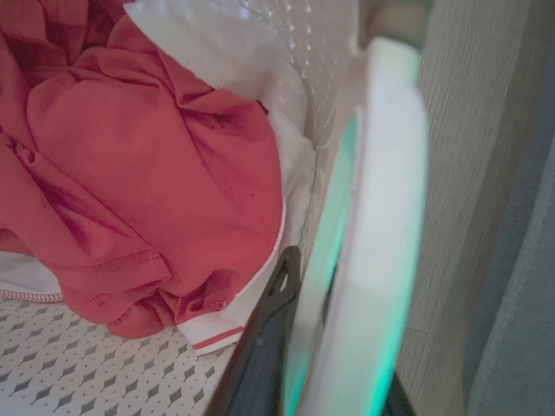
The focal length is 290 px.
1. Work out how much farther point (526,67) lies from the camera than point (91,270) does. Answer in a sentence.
Taking point (91,270) as the reference, point (526,67) is farther away by 0.093 meters.
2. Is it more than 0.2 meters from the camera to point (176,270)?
No
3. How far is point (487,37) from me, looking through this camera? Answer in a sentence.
The depth of point (487,37) is 0.265 meters.
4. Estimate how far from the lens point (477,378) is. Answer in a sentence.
The camera sees point (477,378) at a depth of 0.168 meters.
